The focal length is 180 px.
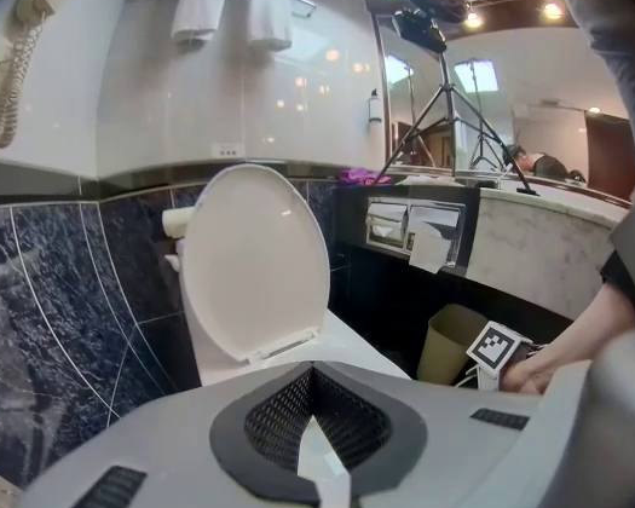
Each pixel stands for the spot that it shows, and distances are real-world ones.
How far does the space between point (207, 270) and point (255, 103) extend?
1.845ft

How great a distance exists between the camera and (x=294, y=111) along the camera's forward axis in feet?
1.910

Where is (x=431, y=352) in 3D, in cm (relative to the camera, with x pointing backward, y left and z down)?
(-60.0, -45.6, 38.3)

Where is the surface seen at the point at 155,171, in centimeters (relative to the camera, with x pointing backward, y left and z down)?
(-39.4, 45.6, -24.7)

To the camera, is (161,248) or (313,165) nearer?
(161,248)

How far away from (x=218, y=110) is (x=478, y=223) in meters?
0.783

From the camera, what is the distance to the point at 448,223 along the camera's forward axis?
1.381ft

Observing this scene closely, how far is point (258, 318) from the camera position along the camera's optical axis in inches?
16.00

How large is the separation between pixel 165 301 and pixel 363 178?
827 mm

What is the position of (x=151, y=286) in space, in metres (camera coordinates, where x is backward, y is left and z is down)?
(-0.450, 0.525, 0.093)

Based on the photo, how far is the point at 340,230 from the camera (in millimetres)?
783

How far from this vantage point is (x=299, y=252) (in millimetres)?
467

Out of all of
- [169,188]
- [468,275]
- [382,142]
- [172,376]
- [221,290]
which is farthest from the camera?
[382,142]

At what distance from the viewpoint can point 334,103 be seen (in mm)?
656

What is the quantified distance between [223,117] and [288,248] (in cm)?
46.9

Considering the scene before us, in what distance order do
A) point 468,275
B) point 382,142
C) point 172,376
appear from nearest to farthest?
point 468,275, point 172,376, point 382,142

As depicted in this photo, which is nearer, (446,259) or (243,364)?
(243,364)

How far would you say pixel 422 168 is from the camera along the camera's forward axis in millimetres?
855

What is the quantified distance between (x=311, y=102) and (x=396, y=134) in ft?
1.757

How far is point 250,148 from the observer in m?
0.539

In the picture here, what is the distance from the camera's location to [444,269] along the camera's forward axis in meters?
0.448

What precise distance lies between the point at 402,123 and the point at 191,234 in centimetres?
118.5
